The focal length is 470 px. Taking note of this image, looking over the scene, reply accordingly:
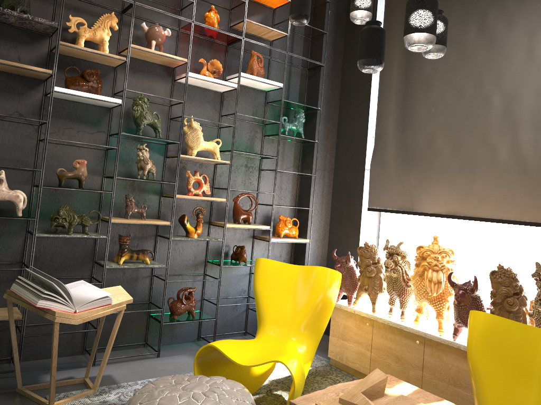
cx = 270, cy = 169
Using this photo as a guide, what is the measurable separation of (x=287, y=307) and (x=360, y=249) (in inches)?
31.0

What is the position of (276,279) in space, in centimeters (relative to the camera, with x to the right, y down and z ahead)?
(4, 80, 336)

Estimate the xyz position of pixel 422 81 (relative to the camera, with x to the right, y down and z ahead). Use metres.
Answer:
(1.34, -0.77, 4.13)

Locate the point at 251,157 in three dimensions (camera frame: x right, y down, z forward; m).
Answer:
(-0.18, -0.10, 4.55)

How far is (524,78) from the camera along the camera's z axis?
3.43m

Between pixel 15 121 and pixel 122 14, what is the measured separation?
1.20 m

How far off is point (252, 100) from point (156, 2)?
124 centimetres

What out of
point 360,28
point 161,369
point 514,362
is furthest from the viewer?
point 360,28

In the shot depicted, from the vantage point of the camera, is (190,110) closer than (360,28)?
Yes

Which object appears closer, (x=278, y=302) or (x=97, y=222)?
(x=278, y=302)

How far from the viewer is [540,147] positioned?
3.29 meters

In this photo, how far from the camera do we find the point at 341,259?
3787 mm

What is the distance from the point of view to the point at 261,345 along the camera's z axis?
3043 mm

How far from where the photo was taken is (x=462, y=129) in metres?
3.79

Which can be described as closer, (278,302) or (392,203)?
(278,302)

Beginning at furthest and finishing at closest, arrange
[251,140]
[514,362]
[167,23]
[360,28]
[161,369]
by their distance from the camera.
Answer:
[360,28], [251,140], [167,23], [161,369], [514,362]

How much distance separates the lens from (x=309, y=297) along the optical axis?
10.5 feet

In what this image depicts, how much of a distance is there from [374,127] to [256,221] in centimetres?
150

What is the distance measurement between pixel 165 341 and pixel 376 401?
7.07ft

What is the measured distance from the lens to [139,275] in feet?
12.7

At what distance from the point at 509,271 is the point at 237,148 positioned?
100 inches

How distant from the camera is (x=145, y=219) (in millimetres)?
3742

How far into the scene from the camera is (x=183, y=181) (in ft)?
13.5
